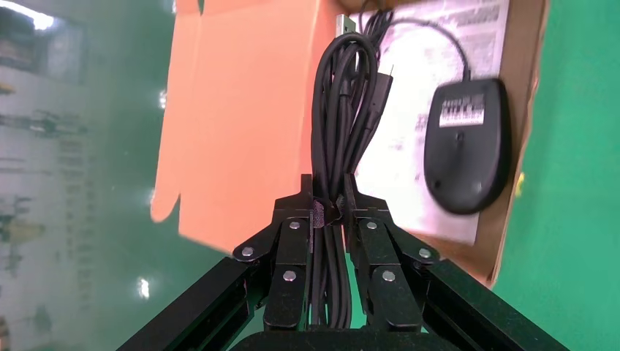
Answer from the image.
**Question:** How far is the surface at [406, 186] from where the picture was taken, in cm?
**Answer:** 28.7

**Question:** Find the depth of the surface at [395, 299]. Use cm.
**Answer:** 8.6

**Question:** which is deeper the surface at [426, 295] or the surface at [574, 98]
**Answer:** surface at [574, 98]

**Question:** The surface at [291, 232] further away than the surface at [564, 219]?
**Answer:** No.

**Question:** Distance from the surface at [426, 295] to the surface at [395, 299], in cm?
**Answer:** 2.3

**Question:** camera to the surface at [554, 61] distance pls
Use cm.
**Answer:** 22.6

